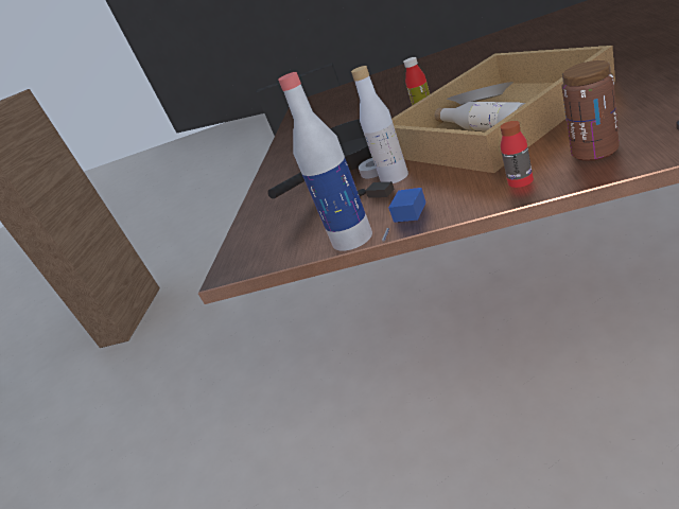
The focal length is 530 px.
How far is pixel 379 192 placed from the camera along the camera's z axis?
3.412ft

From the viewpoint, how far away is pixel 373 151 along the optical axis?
1.05m

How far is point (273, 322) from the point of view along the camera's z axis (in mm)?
2274

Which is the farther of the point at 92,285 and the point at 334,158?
the point at 92,285

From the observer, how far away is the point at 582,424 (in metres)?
1.39

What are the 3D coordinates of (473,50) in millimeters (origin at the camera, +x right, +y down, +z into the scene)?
(428, -651, 1687)

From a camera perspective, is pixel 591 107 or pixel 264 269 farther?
pixel 264 269

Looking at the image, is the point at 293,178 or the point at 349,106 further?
the point at 349,106

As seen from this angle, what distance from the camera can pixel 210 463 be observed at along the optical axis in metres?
1.73

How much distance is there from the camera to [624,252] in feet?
6.15

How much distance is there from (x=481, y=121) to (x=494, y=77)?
29.9 cm

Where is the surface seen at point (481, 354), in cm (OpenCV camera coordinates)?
(45.9, 32.5, 171.3)

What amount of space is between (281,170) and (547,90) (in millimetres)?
671

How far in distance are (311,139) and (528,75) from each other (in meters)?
0.70

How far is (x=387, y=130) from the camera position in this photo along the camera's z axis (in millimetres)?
1027

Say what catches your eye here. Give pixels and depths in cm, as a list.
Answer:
- bottle [477, 113]: 109.2 cm
- plate [481, 93]: 111.2 cm
- block [380, 189]: 103.7 cm

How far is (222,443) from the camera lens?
178.7cm

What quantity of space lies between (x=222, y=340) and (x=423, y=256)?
949 mm
